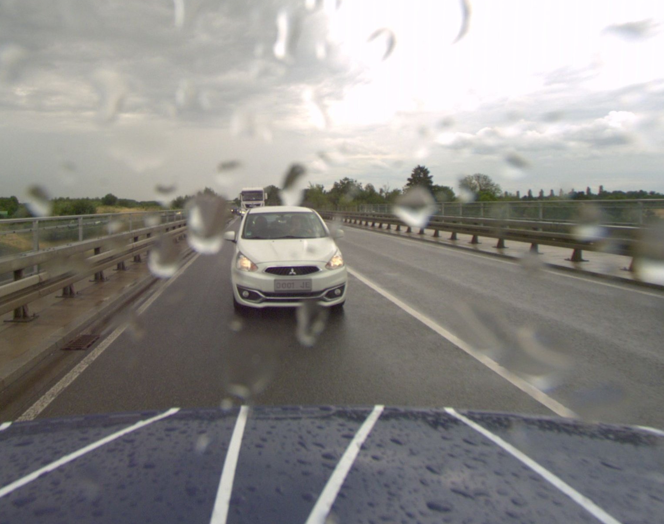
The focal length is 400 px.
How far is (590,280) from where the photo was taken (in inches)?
344

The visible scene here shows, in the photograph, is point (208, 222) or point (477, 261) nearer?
point (477, 261)

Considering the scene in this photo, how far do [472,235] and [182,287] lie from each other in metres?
9.37

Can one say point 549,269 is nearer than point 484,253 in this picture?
Yes

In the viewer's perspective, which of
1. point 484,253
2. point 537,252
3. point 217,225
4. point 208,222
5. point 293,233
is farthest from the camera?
point 217,225

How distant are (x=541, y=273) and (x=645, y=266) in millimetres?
1665

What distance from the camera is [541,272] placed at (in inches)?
385

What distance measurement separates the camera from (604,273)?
9.35 meters

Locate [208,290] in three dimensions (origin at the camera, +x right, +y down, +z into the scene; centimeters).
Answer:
(-242, 58, 752)

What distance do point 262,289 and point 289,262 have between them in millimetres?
553

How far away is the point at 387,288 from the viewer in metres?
7.88

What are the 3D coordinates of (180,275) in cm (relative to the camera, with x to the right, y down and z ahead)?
(-361, 37, 902)

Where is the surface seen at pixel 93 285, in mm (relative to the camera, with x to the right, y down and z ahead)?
(-4598, 520, 7005)

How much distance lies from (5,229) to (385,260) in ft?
29.6

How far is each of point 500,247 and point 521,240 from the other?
1276 millimetres

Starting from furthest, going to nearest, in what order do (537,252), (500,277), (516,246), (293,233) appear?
(516,246)
(537,252)
(500,277)
(293,233)

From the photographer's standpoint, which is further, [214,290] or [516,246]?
[516,246]

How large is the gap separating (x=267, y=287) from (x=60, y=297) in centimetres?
288

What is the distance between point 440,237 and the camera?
17030 mm

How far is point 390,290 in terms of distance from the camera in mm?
7841

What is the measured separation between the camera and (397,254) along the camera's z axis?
41.8 feet

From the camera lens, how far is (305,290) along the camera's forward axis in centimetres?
544

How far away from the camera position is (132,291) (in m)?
6.97
